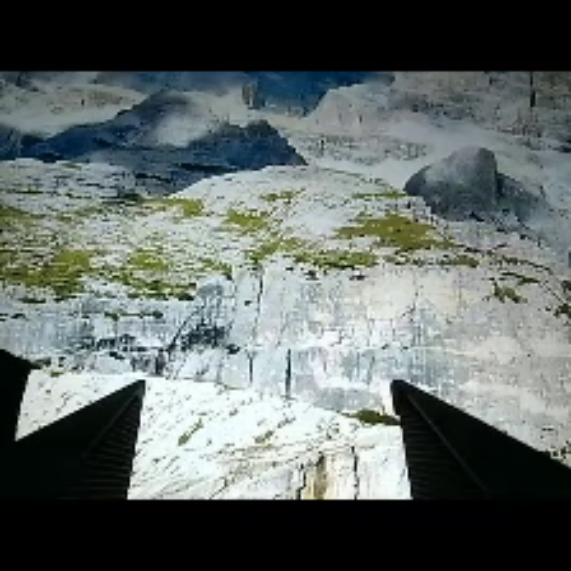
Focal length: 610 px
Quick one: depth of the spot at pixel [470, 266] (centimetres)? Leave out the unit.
49.2

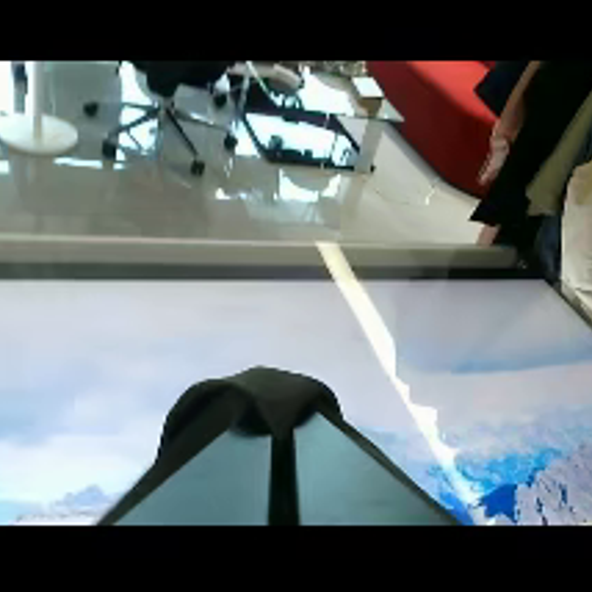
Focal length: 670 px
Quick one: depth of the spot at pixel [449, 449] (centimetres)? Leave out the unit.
89.4

